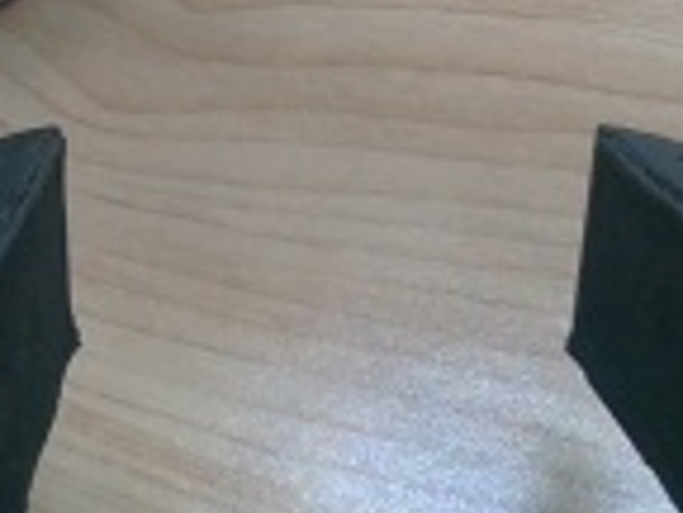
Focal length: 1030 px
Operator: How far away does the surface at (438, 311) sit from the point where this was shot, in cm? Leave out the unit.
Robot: 14.3
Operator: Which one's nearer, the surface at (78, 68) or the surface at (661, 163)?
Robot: surface at (661, 163)
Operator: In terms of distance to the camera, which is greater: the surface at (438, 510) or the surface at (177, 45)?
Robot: surface at (177, 45)
